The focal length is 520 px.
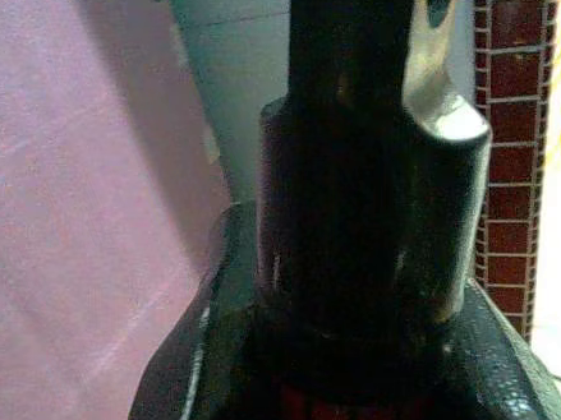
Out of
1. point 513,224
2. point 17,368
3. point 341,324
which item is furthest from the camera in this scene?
point 513,224

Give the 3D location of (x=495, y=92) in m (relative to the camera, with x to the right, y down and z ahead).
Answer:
(0.212, -0.116, 0.510)

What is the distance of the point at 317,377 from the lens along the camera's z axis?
0.058m

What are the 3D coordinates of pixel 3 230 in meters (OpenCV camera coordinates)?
(-0.162, 0.012, 0.308)

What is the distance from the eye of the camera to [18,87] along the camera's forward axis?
1.071ft

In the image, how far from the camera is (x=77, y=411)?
1.140 feet

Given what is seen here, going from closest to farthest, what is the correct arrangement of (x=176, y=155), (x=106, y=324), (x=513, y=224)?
(x=106, y=324), (x=176, y=155), (x=513, y=224)

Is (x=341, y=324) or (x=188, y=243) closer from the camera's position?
(x=341, y=324)

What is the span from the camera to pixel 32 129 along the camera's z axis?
13.08 inches

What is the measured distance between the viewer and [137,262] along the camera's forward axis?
0.410 m

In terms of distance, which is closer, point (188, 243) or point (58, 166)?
point (58, 166)

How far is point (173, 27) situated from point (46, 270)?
26.2cm

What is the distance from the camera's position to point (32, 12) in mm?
341

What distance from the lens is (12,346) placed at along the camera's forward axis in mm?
308

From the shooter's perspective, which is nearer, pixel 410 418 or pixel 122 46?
pixel 410 418

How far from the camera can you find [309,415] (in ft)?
0.197

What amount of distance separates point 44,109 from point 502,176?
448mm

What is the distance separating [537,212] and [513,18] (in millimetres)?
217

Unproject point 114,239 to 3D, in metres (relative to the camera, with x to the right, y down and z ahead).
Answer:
(-0.123, 0.022, 0.389)

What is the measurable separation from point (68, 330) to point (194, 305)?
314mm

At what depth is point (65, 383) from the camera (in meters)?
0.341

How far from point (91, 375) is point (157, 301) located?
85 millimetres
